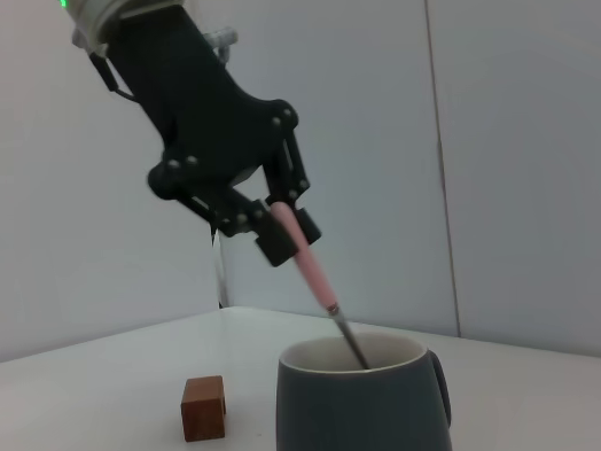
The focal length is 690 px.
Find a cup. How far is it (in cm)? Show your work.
Position in the image: (363, 434)
Edges: (276, 419), (450, 419)
Size in pixels = 450 - 276 = 174 px
Actual size ≈ 8.7 cm
Depth = focal length × actual size / size in pixels = 690 × 8.7 / 174 = 34.5 cm
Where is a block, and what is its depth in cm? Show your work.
Position in the image: (202, 405)
Edges: (181, 411), (225, 406)
Size in pixels = √((225 - 181)² + (411 - 406)²) = 44 px
Actual size ≈ 3.2 cm
Depth = focal length × actual size / size in pixels = 690 × 3.2 / 44 = 50.2 cm
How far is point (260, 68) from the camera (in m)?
0.888
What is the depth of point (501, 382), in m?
0.561
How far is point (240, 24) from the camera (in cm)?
90.5
